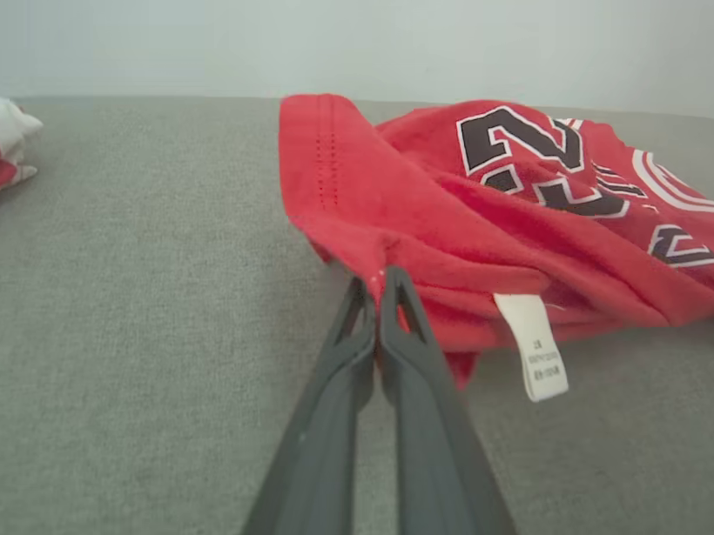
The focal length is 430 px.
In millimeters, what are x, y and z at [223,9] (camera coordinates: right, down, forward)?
(-170, -330, 539)

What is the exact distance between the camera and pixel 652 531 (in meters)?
0.161

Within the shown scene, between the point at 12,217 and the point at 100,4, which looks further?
the point at 100,4

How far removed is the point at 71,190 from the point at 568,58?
72.3 cm

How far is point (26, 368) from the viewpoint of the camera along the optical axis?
0.607 feet

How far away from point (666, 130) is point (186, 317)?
56.5 centimetres

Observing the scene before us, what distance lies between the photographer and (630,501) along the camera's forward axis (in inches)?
6.65

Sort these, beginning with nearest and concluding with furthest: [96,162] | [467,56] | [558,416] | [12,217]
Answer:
[558,416], [12,217], [96,162], [467,56]

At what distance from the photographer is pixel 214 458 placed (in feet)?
0.551

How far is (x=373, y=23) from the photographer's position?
0.587 meters

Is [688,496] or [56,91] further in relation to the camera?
[56,91]

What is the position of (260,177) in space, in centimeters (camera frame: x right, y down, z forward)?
(-6.9, -6.5, 30.6)

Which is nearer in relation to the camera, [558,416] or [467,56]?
[558,416]

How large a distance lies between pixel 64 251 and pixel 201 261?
74 millimetres

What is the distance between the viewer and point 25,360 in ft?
0.614

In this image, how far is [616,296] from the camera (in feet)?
0.602

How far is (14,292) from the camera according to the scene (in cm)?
21.2

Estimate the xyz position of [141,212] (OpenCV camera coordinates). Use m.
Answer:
(-0.132, -0.034, 0.263)

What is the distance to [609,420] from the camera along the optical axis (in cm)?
19.6

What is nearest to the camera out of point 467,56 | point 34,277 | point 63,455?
point 63,455

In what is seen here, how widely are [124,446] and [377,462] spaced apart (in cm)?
10.0

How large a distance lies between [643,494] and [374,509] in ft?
0.381

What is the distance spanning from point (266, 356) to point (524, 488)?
0.414 ft
